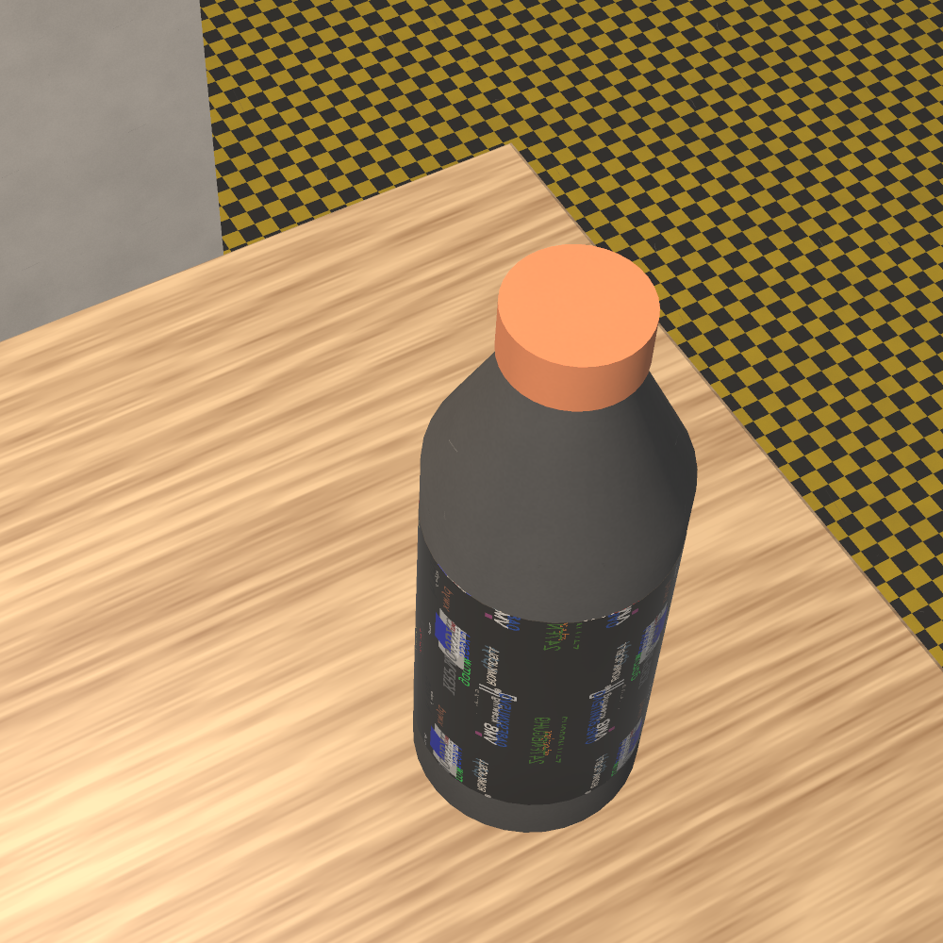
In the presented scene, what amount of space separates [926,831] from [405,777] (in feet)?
0.422

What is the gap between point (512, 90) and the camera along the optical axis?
1627mm

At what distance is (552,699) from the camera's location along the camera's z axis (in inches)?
16.60

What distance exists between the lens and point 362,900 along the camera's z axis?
46.3 cm

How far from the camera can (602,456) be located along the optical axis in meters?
0.372

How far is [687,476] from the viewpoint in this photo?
394 mm

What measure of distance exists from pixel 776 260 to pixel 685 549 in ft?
3.390

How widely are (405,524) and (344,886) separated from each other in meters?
0.106

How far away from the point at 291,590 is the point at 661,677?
0.325ft

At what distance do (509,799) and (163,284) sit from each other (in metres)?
0.200

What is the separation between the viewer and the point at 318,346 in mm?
562

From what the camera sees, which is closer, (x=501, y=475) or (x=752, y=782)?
(x=501, y=475)

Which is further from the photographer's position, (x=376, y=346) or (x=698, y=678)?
(x=376, y=346)

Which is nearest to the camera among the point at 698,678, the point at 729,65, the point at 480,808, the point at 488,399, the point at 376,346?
the point at 488,399

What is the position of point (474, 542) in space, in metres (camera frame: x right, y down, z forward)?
(0.001, 0.014, 0.385)

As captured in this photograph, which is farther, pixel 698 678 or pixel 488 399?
pixel 698 678

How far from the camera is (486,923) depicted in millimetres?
460

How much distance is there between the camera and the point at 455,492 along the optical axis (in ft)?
1.266

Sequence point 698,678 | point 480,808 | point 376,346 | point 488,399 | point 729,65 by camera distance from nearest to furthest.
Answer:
point 488,399 < point 480,808 < point 698,678 < point 376,346 < point 729,65

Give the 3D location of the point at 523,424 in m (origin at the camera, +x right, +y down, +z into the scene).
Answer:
(0.010, -0.009, 0.370)

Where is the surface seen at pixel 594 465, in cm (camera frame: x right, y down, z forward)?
(2.3, -0.1, 37.2)

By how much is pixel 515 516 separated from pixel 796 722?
5.85 inches

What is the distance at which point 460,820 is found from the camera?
476 mm
